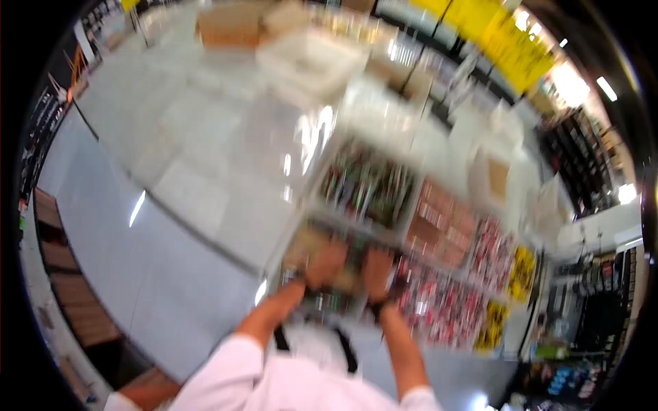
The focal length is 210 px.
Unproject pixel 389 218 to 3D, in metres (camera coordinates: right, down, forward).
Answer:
(0.159, 0.026, 0.639)

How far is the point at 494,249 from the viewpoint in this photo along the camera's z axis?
0.659 m

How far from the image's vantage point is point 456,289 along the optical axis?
2.265 feet

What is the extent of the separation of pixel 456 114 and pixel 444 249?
2.204 ft

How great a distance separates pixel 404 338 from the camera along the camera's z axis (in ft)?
1.231

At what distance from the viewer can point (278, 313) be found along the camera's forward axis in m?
0.365

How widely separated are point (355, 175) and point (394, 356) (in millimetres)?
498

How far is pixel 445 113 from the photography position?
86.1 cm

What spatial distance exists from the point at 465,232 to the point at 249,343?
2.472ft

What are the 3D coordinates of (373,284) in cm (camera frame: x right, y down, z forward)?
(10.4, 21.7, 58.3)

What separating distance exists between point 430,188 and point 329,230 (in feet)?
1.240

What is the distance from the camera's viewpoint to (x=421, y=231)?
64.6cm

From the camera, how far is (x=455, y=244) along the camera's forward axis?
0.666 metres

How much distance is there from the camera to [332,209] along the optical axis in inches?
24.49

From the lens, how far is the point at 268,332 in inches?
12.52

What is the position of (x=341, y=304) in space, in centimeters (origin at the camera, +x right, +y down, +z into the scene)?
(1.2, 30.8, 64.2)
